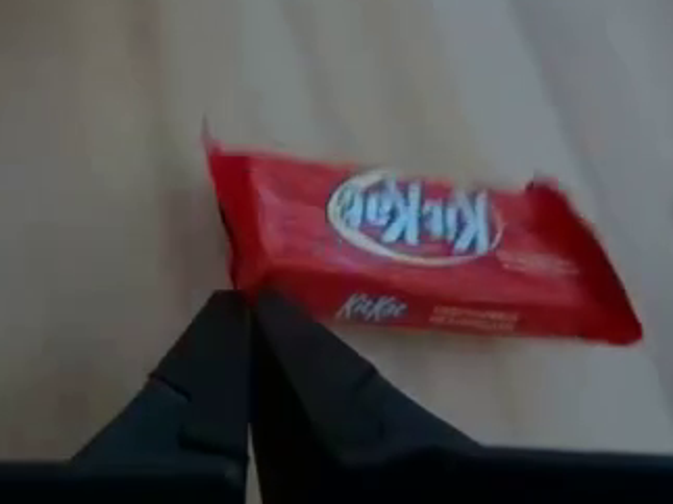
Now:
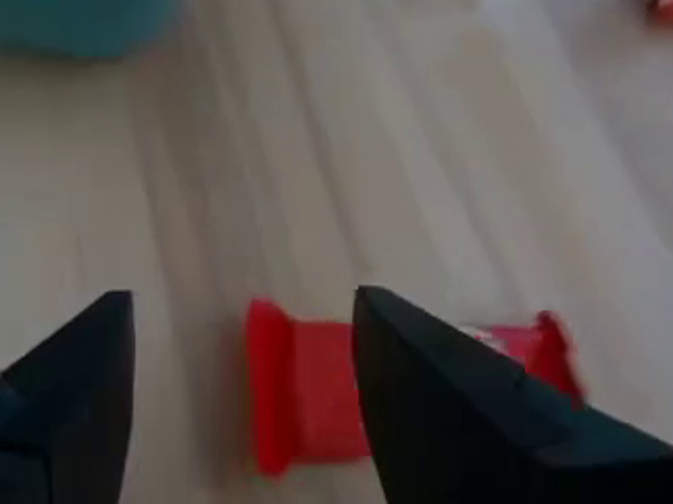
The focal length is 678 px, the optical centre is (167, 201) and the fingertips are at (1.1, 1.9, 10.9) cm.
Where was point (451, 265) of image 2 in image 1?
[273, 124]
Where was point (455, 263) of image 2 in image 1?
[278, 123]
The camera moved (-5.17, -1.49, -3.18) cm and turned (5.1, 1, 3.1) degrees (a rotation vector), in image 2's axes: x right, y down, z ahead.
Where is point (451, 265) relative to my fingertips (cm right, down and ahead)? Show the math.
In image 1: (273, 124)
Lens distortion: small
Corrected for the turn = (273, 124) rotated by (-5.1, -1, -3.1) degrees = (258, 180)
Disparity in x = 258 - 451 = -193 px
Pixels from centre = 258 - 167 = 91 px
Depth = (focal length · move right - pixels from centre · move ahead) / disparity = (678 · (-5.17) - 91 · (-3.18)) / (-193) = (-3505.26 - (-289.38)) / (-193) = -3215.88 / (-193) = 16.7 cm
Right of the camera = (x - centre x) · depth / focal length = (451 - 167) · 16.7 / 678 = 7.0 cm
Down from the camera = (y - centre y) · depth / focal length = (265 - 201) · 16.7 / 678 = 1.6 cm
Offset = (right, down, depth) - fingertips = (7.0, 1.6, 16.7) - (1.1, 1.9, 10.9) = (5.9, -0.3, 5.8) cm
Would closing now pinch that exact spot? no
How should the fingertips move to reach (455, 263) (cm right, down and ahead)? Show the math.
In image 1: (278, 123)
Lens distortion: small
Corrected for the turn = (278, 123) rotated by (-5.1, -1, -3.1) degrees = (262, 178)
Disparity in x = 262 - 455 = -193 px
Pixels from centre = 262 - 167 = 95 px
Depth = (focal length · move right - pixels from centre · move ahead) / disparity = (678 · (-5.17) - 95 · (-3.18)) / (-193) = (-3505.26 - (-302.1)) / (-193) = -3203.16 / (-193) = 16.6 cm
Right of the camera = (x - centre x) · depth / focal length = (455 - 167) · 16.6 / 678 = 7.1 cm
Down from the camera = (y - centre y) · depth / focal length = (263 - 201) · 16.6 / 678 = 1.5 cm
Offset = (right, down, depth) - fingertips = (7.1, 1.5, 16.6) - (1.1, 1.9, 10.9) = (6.0, -0.4, 5.7) cm
Would closing now pinch that exact spot? no
